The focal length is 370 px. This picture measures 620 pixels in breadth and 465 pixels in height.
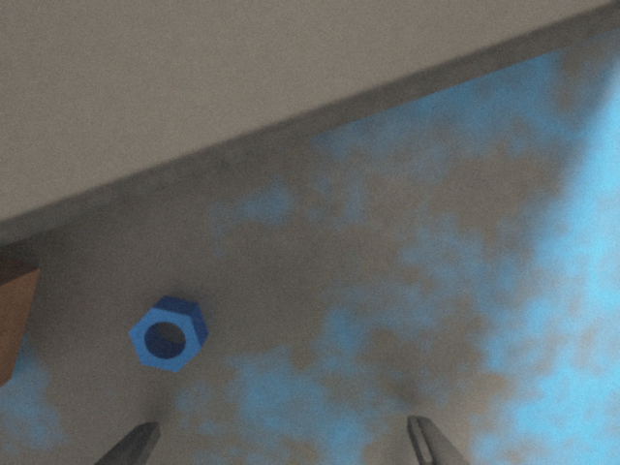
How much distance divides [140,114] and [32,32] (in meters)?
0.011

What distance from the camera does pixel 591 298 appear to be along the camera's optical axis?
0.104 metres

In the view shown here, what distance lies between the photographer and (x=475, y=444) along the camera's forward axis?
0.372 ft

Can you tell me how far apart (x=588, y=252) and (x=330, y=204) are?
0.071 m

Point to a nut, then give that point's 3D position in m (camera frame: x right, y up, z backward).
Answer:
(163, 348), at (-0.039, -0.031, -0.100)

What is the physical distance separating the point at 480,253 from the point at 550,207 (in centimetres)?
2.2

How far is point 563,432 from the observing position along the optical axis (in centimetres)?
11.3

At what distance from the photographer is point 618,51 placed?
9.1 cm

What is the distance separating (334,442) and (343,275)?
0.052 meters

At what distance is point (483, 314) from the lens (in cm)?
10.4

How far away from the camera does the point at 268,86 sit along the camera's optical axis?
1.36 inches

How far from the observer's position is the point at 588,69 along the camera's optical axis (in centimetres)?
9.1

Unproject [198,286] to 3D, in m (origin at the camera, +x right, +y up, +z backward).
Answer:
(-0.030, -0.014, -0.100)

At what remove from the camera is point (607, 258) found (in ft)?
0.334

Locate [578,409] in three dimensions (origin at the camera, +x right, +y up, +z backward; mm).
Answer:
(80, -53, -112)
